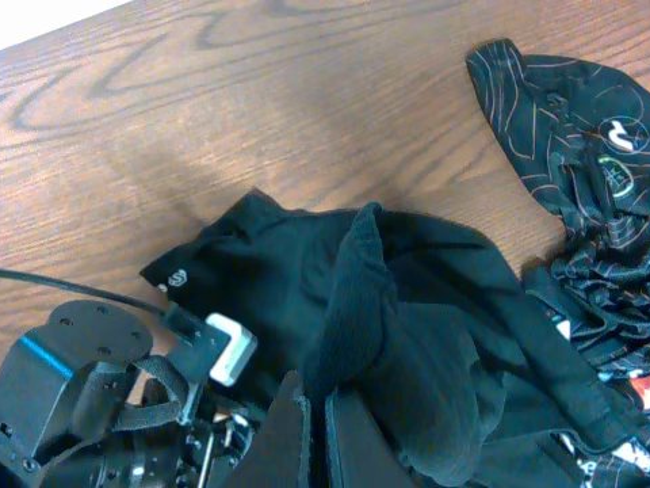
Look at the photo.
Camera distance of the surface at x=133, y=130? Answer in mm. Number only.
489
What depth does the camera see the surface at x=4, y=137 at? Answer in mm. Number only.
503
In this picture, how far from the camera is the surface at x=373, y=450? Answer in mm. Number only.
61
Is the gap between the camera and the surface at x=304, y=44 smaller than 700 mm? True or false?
true
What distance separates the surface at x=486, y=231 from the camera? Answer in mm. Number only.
431
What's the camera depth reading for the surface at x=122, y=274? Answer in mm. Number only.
457
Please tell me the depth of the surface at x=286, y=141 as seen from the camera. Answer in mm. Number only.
469
